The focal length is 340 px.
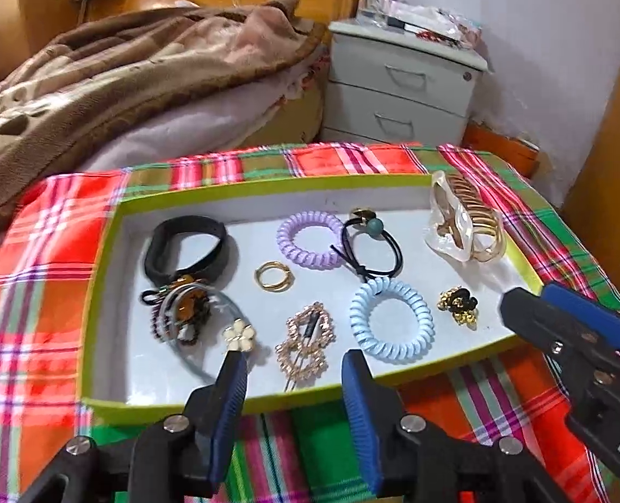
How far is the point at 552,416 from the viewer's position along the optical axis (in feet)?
0.501

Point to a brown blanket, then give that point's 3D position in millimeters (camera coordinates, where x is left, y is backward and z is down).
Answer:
[53,118], at (346, -332, -192)

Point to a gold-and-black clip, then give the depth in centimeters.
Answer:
[459,306], 19.7 centimeters

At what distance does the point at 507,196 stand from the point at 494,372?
0.215 m

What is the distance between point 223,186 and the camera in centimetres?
22.6

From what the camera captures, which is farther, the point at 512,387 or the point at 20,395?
the point at 512,387

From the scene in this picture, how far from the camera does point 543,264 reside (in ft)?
0.822

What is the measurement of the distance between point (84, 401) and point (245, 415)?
0.254ft

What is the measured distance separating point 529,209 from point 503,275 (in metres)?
0.143

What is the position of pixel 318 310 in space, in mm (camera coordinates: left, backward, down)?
(-5, -191, 34)

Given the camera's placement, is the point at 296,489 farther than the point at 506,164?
No

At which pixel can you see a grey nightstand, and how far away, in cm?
[401,90], 75.8 cm

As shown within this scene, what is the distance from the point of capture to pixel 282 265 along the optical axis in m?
0.214

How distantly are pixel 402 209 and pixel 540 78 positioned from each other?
3.881ft

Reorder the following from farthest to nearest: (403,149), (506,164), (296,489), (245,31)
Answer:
(245,31) > (506,164) > (403,149) > (296,489)

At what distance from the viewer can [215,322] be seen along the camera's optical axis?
18.2 centimetres

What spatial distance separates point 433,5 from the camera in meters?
0.910

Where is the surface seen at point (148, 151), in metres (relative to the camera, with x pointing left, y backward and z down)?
(0.225, -0.417, -0.145)

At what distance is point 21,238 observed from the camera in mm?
216

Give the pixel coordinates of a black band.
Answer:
(189, 248)

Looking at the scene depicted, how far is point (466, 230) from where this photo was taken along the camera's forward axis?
0.199 meters

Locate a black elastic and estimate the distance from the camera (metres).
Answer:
[369,248], 0.237 metres

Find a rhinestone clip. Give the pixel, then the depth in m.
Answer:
[306, 343], 0.179 m
